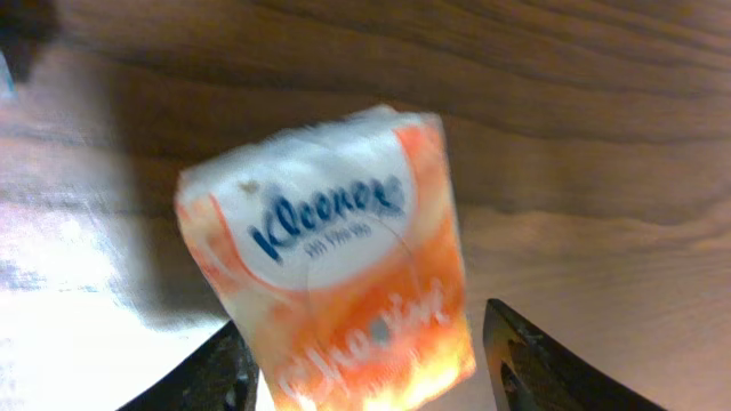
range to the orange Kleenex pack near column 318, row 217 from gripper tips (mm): 42
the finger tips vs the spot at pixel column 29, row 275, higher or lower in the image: lower
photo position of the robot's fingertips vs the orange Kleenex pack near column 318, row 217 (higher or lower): lower
